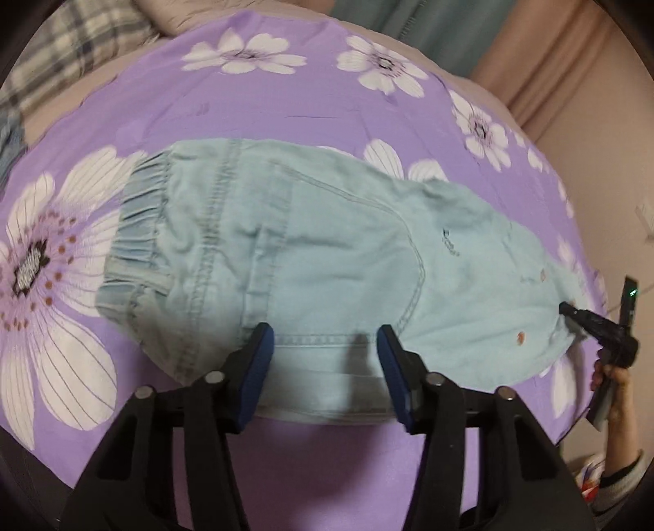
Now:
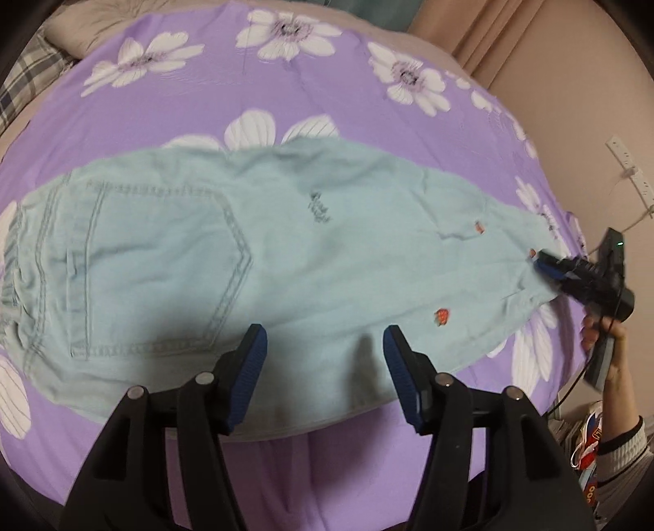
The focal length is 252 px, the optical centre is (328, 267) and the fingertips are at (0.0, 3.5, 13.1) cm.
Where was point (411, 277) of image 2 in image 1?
[506, 306]
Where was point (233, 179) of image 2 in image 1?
[396, 202]
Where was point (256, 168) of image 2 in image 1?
[410, 198]
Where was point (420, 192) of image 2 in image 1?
[507, 241]
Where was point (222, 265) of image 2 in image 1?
[410, 277]
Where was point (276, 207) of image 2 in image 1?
[430, 236]
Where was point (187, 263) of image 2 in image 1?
[381, 269]
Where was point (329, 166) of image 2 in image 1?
[459, 211]
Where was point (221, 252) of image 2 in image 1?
[409, 266]
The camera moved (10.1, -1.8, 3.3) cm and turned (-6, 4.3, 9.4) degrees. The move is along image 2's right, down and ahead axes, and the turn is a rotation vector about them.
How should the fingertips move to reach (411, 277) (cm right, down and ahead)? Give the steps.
Same point in image 1: (506, 306)
Lens distortion: too large to triangulate
Depth by eye ≈ 18.5 cm
Right of the camera ≈ 6.3 cm
Down from the camera ≈ 0.7 cm
From the fingertips = (right, down, depth) - fingertips = (6.3, 0.7, 18.5) - (0.0, 3.5, 13.1) = (6.3, -2.8, 5.4) cm
Would closing now pinch that exact spot? no
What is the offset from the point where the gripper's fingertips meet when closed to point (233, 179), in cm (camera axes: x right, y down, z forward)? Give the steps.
Same point in image 1: (396, 202)
Lens distortion: too large to triangulate
Depth by eye ≈ 15.4 cm
Right of the camera ≈ -6.5 cm
Down from the camera ≈ -6.0 cm
From the fingertips = (right, down, depth) - fingertips = (-6.5, -6.0, 15.4) - (0.0, 3.5, 13.1) = (-6.5, -9.5, 2.3) cm
Would closing now pinch that exact spot? no
